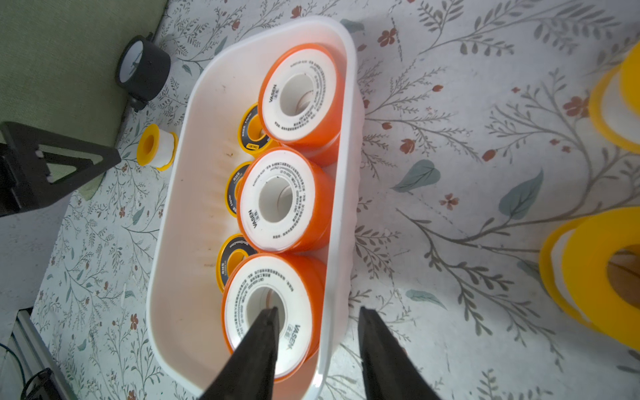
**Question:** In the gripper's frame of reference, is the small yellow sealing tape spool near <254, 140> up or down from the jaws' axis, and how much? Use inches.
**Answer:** up by 1.3 in

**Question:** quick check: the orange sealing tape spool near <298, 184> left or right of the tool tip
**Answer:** left

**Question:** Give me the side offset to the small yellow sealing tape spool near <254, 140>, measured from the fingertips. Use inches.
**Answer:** left by 2.6 in

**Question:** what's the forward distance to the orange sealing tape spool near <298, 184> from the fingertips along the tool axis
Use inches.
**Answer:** 3.1 in

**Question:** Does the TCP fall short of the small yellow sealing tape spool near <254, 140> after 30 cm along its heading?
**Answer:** no

